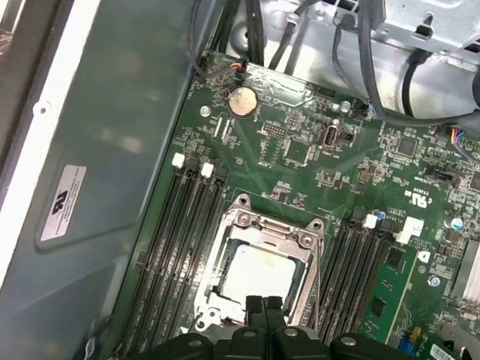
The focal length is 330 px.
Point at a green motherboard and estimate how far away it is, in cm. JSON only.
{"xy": [405, 212], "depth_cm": 23.6}
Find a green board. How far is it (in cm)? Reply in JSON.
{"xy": [297, 180], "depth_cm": 23.7}
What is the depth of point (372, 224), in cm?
21.9
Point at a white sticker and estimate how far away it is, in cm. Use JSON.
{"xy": [69, 186], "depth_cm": 12.8}
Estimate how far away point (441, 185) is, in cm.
23.7
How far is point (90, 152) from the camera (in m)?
0.135
